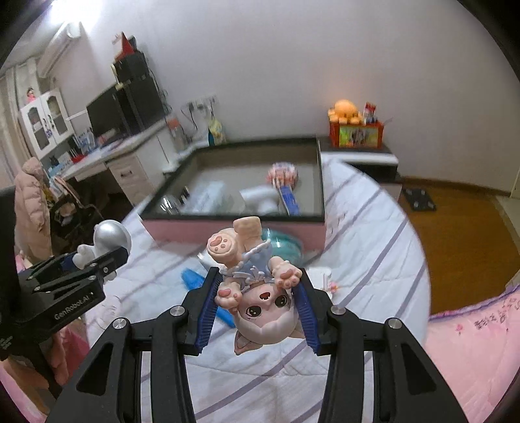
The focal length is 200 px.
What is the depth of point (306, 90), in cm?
103.8
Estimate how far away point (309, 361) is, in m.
0.153
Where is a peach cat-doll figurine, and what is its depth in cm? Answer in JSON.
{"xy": [257, 284], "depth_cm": 10.1}
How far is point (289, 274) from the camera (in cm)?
9.8
